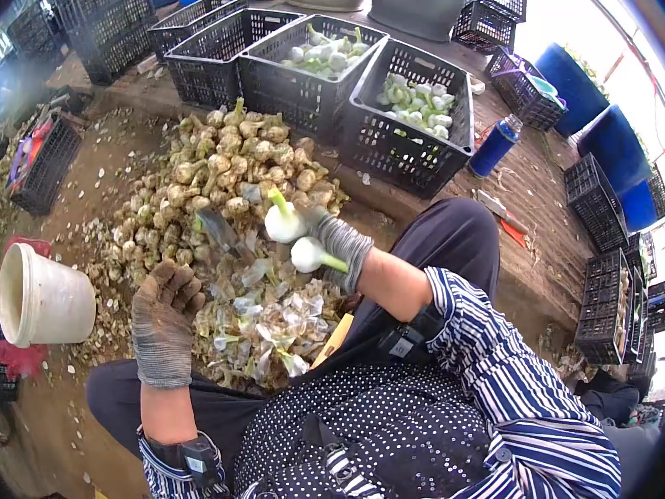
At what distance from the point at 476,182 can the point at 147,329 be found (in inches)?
36.75

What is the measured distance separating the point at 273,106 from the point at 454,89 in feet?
1.944

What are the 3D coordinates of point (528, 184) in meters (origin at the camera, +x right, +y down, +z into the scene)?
(0.836, -0.269, 0.819)

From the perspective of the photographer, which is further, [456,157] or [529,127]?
[529,127]

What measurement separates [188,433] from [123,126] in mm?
1234

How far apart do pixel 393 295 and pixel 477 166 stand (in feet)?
2.256

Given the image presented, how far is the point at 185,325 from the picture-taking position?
11.14 inches

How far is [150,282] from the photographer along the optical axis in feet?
0.744

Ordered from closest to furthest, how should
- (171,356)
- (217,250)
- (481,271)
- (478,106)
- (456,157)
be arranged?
(171,356)
(481,271)
(456,157)
(217,250)
(478,106)

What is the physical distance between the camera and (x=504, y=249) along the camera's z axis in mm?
691

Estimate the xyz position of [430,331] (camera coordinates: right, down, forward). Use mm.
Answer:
(119, 98, 283)

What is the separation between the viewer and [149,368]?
0.199 metres

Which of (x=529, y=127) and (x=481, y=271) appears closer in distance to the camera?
(x=481, y=271)

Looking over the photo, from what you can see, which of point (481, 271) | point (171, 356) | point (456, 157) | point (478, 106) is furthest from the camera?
point (478, 106)

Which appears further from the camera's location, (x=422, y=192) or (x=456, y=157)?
(x=422, y=192)

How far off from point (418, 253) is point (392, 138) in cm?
33.6

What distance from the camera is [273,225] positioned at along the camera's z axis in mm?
327

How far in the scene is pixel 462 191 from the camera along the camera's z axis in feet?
2.394

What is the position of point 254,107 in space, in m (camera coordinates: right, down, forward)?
(-0.234, -0.442, 0.677)

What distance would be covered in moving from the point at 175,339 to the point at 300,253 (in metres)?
0.192

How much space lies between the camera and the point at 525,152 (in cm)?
87.3

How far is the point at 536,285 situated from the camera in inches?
27.53

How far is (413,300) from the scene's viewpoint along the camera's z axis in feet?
0.957
